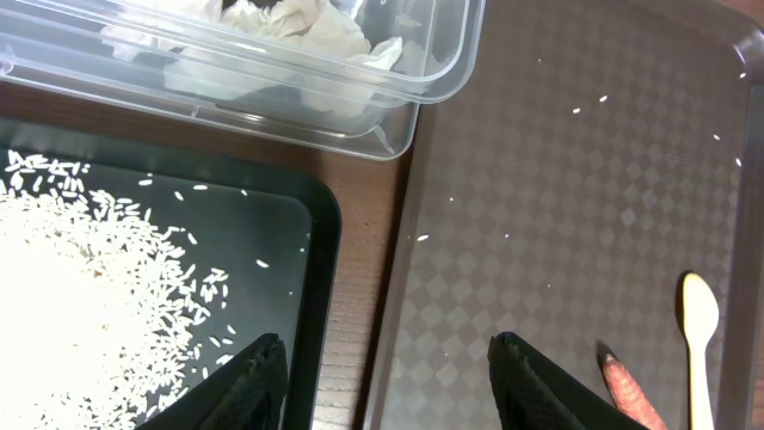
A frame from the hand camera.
<question>If I push the brown tray at pixel [585, 195] from its left side, will it move toward the centre or away from the centre of the photo?</question>
<answer>away from the centre</answer>
<question>If the camera turned toward the brown tray at pixel [585, 195] and badly overshot, from which edge of the view would the brown tray at pixel [585, 195] leave, left or right?</question>
<answer>left</answer>
